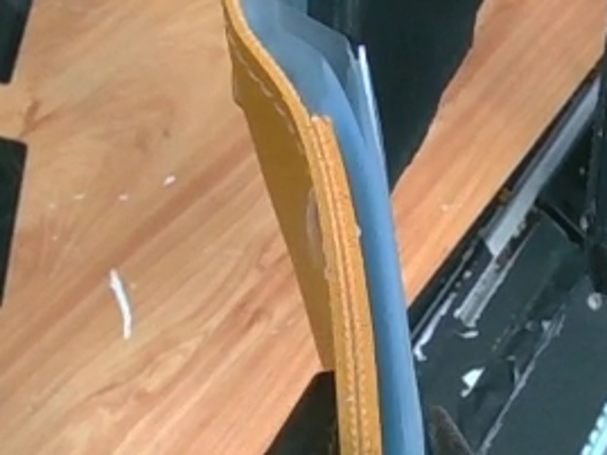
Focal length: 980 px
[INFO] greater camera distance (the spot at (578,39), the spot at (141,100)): The spot at (578,39)
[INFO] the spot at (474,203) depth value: 0.58m
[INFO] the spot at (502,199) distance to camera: 0.59m
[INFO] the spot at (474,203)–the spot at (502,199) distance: 0.02m
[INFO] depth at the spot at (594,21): 0.69m
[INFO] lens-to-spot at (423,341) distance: 0.53m
